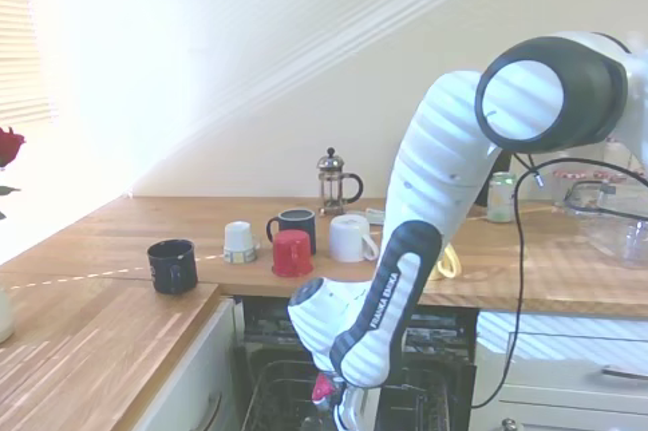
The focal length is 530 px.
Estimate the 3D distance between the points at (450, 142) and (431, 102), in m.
0.050
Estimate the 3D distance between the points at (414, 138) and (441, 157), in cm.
3.9
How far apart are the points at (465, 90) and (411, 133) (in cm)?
7.2
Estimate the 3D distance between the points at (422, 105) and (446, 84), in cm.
3.3
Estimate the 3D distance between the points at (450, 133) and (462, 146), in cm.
2.0
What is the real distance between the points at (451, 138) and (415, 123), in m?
0.049
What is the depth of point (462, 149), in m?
0.591
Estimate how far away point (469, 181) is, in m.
0.615
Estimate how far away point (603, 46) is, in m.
0.515
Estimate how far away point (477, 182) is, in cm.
62.5
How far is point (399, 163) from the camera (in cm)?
64.3
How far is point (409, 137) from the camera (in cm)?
62.7
